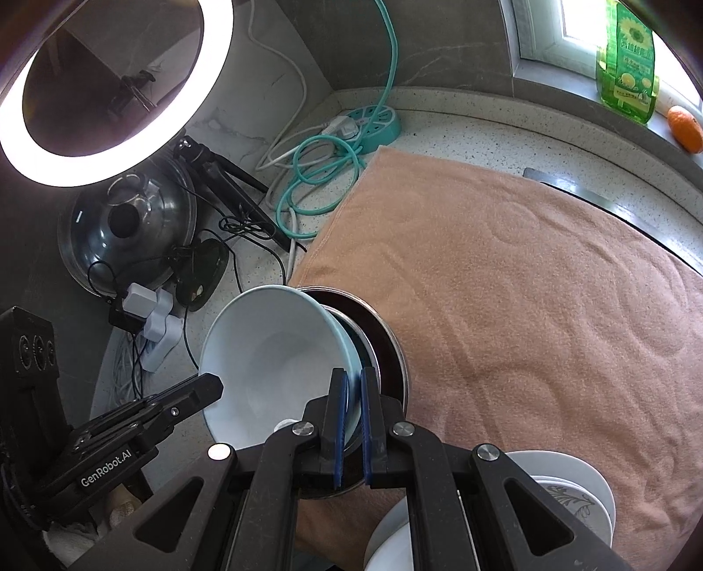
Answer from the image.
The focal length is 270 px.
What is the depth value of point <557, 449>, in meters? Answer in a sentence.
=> In this image, the depth of point <557, 449> is roughly 0.141m.
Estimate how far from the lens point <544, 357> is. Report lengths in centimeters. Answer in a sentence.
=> From the lens, point <544, 357> is about 16.8cm away.
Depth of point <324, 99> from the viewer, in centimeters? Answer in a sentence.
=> The camera is separated from point <324, 99> by 42.5cm.
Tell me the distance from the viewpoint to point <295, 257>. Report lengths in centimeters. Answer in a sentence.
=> The distance from the camera to point <295, 257> is 34.6cm.
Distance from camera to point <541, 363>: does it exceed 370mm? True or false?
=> False
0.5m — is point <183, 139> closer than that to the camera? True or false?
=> True
